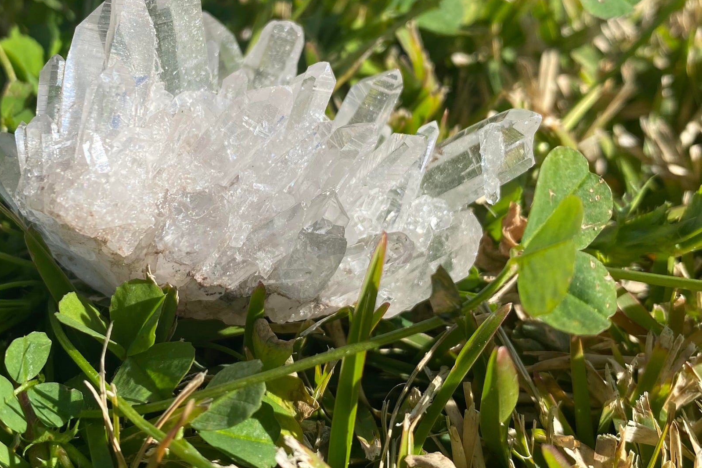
Operator: Can you tell how far the green grass blade @ <459, 373> is from the camera (centimetres)? Reply in plain English.
Robot: About 17.4 cm.
